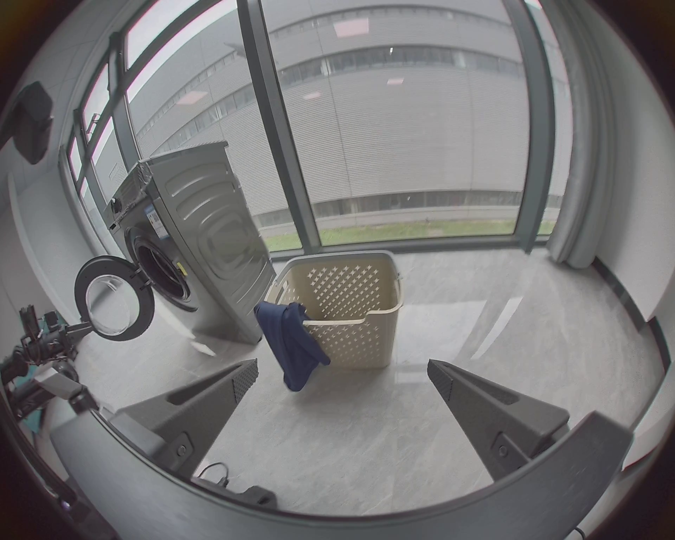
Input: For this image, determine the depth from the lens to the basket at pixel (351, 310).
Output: That's 764 mm.
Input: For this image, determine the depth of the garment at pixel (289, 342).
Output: That's 444 mm.
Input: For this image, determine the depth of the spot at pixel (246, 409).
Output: That's 543 mm.
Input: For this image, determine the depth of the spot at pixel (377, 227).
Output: That's 1154 mm.
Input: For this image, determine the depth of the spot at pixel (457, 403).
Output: That's 66 mm.
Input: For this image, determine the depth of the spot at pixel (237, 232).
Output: That's 691 mm.
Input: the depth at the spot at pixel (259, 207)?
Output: 1150 mm from the camera.
